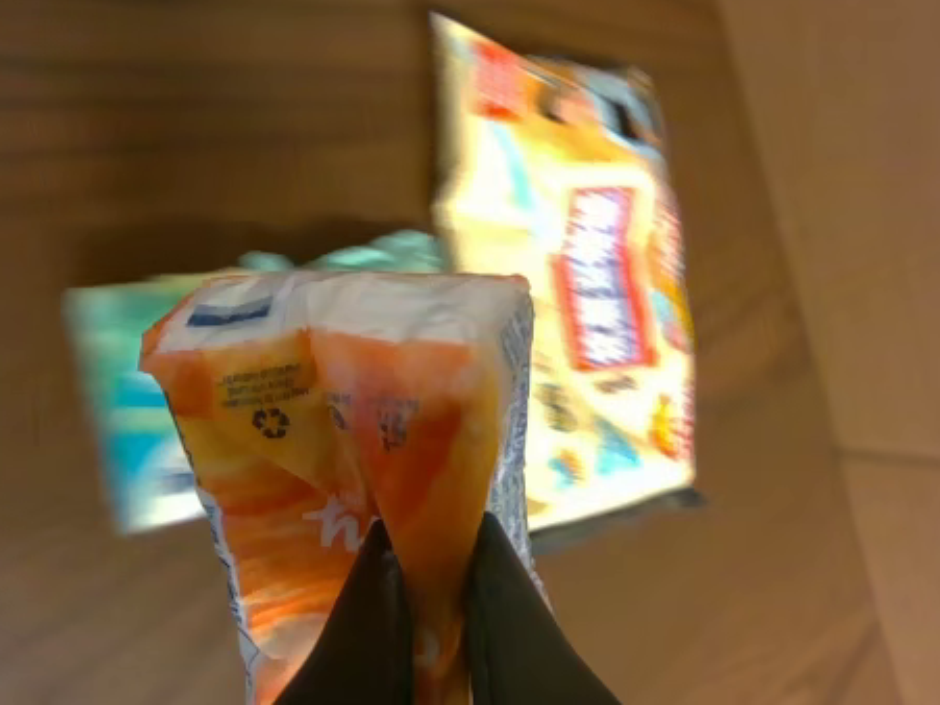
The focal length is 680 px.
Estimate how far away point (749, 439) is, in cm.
39.7
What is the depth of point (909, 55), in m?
0.357
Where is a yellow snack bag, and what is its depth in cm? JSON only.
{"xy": [555, 203], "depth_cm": 27.3}
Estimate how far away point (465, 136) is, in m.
0.263
